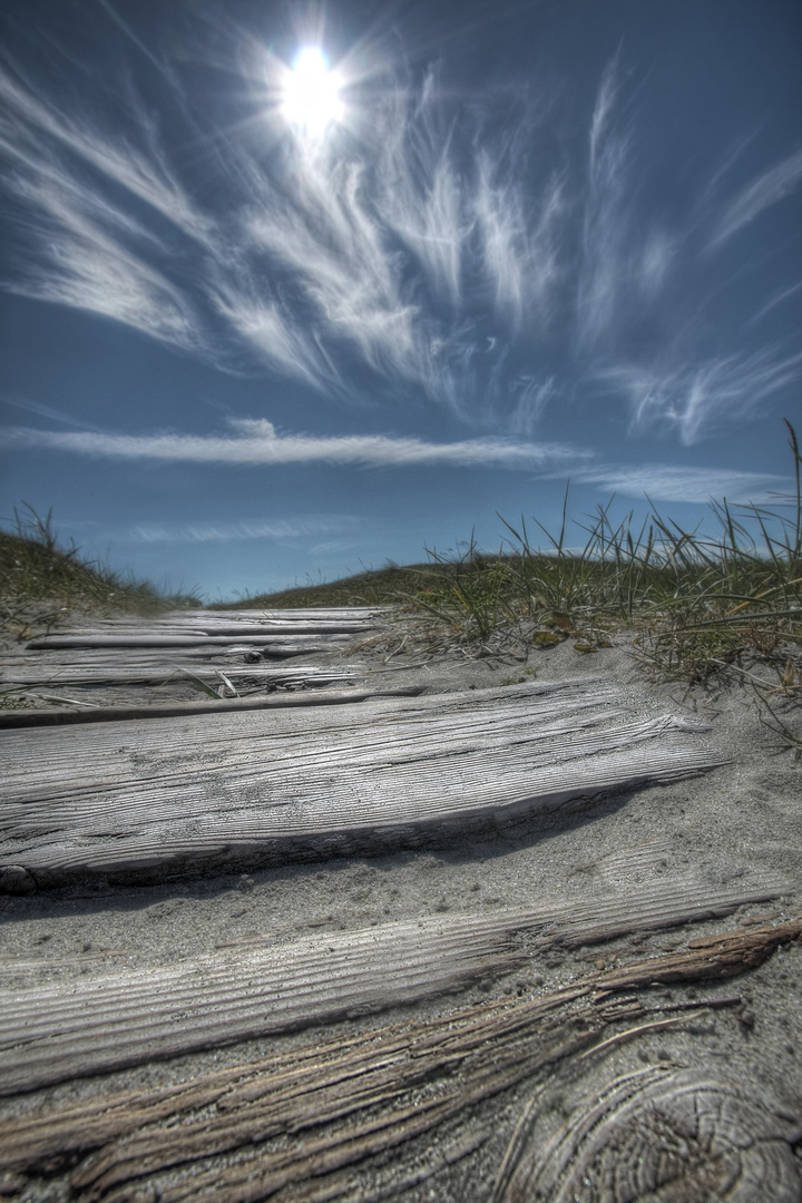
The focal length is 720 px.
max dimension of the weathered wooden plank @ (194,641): 3.6 feet
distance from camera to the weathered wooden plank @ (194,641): 7.5 feet
